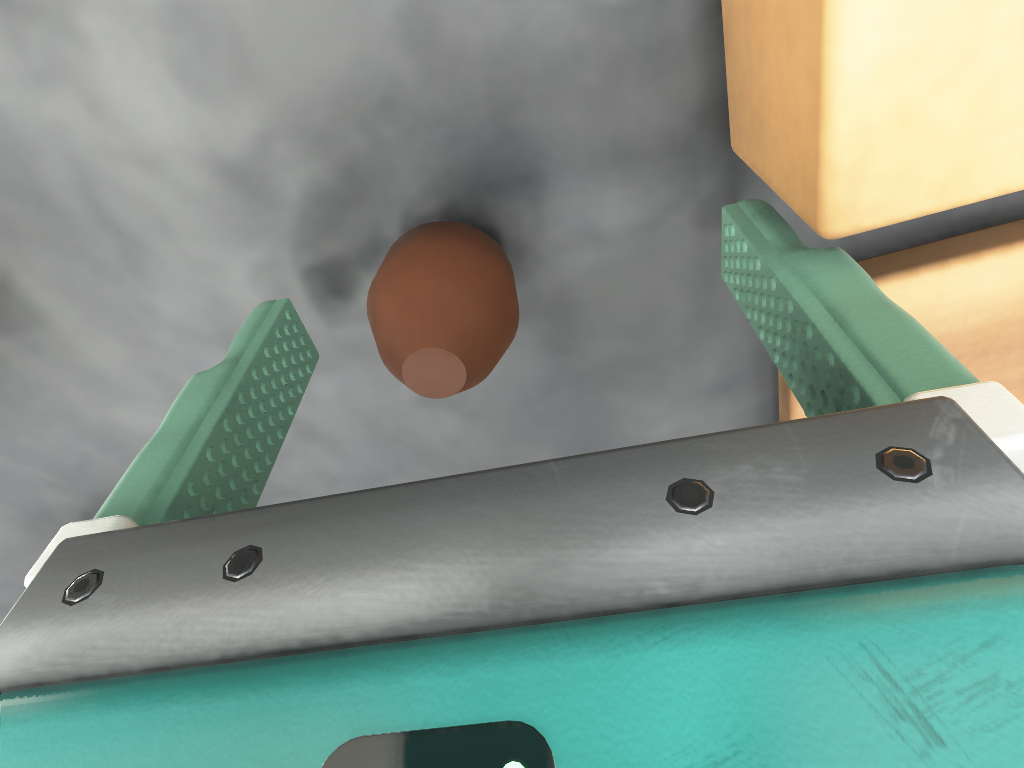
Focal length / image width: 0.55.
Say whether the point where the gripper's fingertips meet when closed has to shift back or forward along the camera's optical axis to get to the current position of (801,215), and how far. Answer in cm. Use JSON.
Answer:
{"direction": "back", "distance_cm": 4.2}

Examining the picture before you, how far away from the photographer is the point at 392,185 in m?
0.150

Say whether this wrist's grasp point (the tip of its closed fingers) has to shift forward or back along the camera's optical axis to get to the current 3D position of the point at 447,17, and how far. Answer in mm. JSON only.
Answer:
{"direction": "back", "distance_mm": 24}

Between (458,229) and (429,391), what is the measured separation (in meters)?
0.042

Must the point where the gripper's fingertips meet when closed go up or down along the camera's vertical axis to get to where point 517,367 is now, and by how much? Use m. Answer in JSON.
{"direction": "down", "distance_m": 0.020}

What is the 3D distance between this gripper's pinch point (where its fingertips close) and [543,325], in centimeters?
3.0

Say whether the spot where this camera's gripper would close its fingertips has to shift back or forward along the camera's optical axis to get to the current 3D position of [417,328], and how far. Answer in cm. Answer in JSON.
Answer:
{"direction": "back", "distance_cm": 2.8}

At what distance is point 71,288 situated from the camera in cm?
16.7

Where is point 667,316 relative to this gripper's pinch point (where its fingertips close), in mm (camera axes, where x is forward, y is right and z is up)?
(25, 50, -5)

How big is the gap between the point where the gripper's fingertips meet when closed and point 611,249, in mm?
34

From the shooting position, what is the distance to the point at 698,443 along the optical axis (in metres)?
0.065

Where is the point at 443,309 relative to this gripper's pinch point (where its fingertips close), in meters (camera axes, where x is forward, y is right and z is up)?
(-0.027, -0.012, -0.009)

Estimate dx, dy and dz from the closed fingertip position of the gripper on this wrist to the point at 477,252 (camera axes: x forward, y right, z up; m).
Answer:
(-0.016, -0.006, 0.005)

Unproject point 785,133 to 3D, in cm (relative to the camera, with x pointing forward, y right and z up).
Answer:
(10.6, 5.0, 4.6)

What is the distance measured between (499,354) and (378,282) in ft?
0.108

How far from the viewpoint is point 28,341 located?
0.179m

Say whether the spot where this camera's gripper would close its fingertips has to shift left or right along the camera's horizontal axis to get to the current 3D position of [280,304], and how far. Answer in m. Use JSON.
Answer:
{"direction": "left", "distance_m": 0.058}

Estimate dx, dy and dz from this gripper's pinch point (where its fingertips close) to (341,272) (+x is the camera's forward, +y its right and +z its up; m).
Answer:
(0.014, -0.047, 0.007)

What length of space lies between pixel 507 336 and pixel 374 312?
0.032 metres

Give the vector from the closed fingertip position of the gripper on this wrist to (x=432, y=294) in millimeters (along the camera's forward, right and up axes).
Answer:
(-26, -15, -6)
